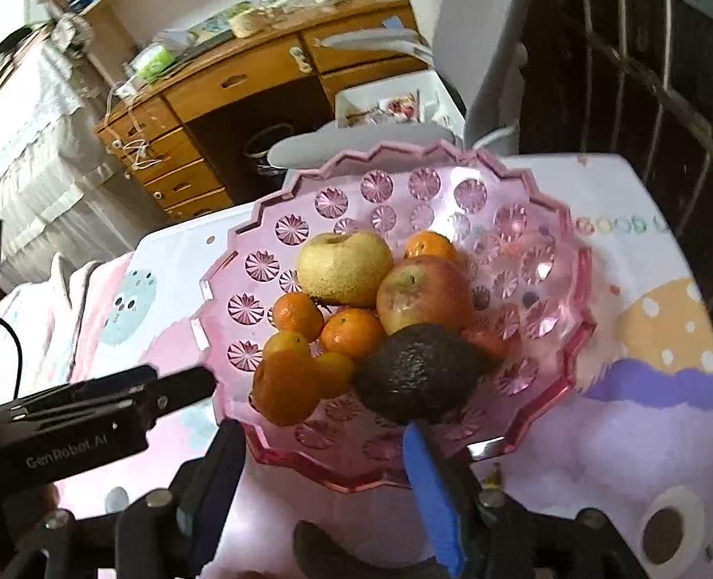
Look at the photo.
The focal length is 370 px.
From the large mandarin at (284, 387) to the spot at pixel (90, 130) it is 1.497 m.
When the spot at pixel (90, 130) and the large mandarin at (284, 387) are compared by camera distance, the farther is the spot at pixel (90, 130).
Checking the spot at pixel (490, 142) against the spot at pixel (338, 313), the farther from the camera turns out to be the spot at pixel (490, 142).
Along the camera's viewing axis, the spot at pixel (80, 195) is 1.107 m out.
For the spot at pixel (110, 446) versus the spot at pixel (301, 234), closer to the camera is the spot at pixel (110, 446).
The camera's distance to the spot at pixel (92, 453) comes out to 0.094 m.
